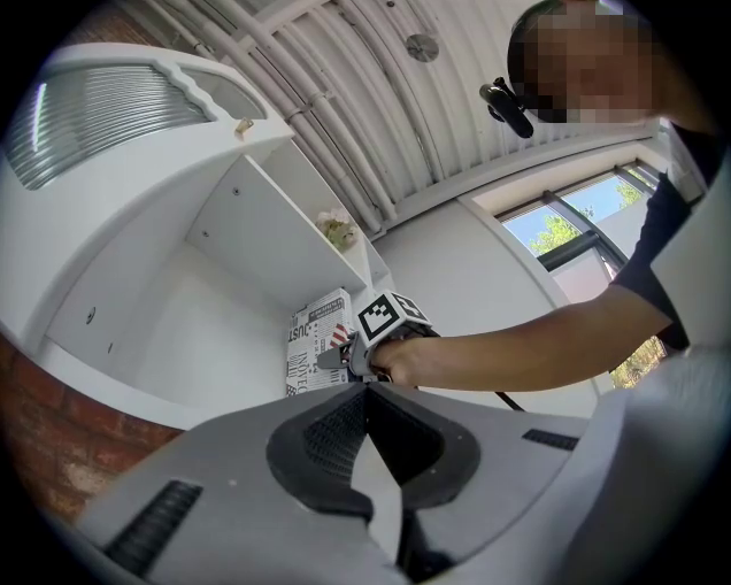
> Which is nearer to the camera, would you say: the surface at (353, 348) or the surface at (520, 236)?
The surface at (353, 348)
> How far does the camera sit from the surface at (281, 279)?
Around 400 millimeters
> So how far away from us is the surface at (299, 286) in this picture?
Around 427 millimeters
> Depth of the surface at (513, 226) from the viewer?
Around 1328 millimeters
> What is the depth value of the surface at (271, 333)?
Around 386 millimeters
> Say whether the surface at (352, 261) is located less than 230 millimeters from the camera that shot this. True or false?
False
